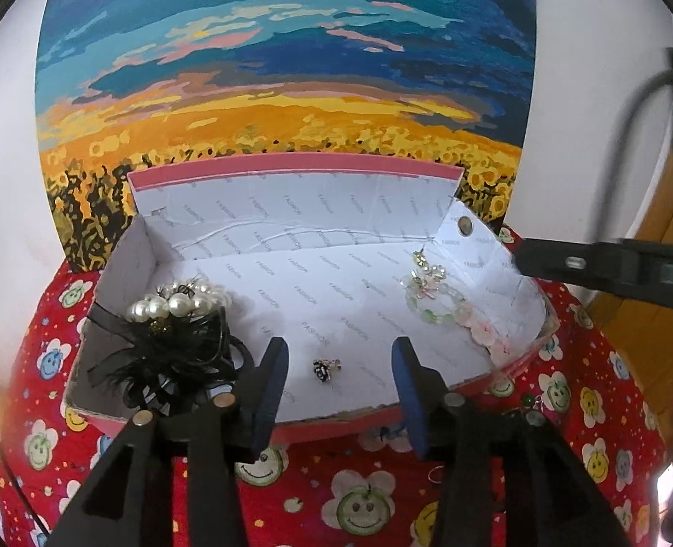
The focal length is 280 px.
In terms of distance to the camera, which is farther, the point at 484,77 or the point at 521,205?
the point at 521,205

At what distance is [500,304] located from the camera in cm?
19.8

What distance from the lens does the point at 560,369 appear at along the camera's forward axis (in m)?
0.17

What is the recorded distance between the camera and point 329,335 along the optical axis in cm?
17.8

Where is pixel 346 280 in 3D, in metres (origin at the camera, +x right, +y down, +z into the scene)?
(0.008, 0.005, 0.220)

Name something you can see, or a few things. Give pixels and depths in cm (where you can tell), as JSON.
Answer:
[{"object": "pink box", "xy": [342, 423], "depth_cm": 10.1}, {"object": "red smiley cloth", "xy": [360, 503], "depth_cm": 10.3}, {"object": "small dark-and-gold earring", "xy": [326, 369], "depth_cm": 15.7}, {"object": "sunflower painting", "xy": [287, 98], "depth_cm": 17.7}, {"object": "bracelet", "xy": [452, 312]}]

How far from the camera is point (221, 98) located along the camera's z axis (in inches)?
6.43

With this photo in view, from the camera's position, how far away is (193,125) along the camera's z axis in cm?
16.9

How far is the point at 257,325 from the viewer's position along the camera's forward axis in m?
0.18

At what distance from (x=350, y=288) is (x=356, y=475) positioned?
13.3 centimetres

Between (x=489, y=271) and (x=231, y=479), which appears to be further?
(x=489, y=271)

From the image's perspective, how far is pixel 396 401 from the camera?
0.485ft

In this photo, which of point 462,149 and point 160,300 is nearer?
point 160,300

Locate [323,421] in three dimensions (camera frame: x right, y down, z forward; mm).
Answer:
(-5, 54, 94)

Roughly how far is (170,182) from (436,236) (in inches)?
9.58

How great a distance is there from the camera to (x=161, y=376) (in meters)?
0.11

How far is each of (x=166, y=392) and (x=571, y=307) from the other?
35.7cm

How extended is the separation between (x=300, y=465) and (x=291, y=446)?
11 millimetres
